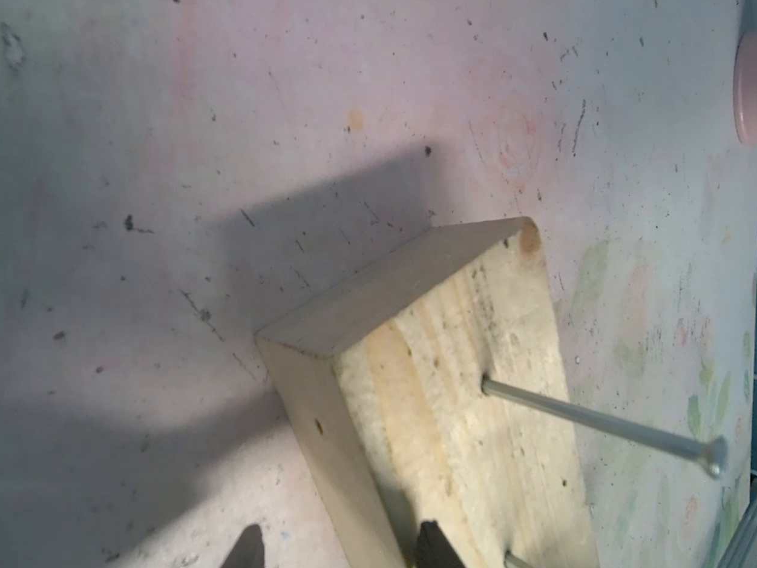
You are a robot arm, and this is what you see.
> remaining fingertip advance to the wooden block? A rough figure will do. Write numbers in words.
One centimetre.
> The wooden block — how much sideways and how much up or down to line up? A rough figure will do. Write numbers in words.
Right: one centimetre, up: four centimetres.
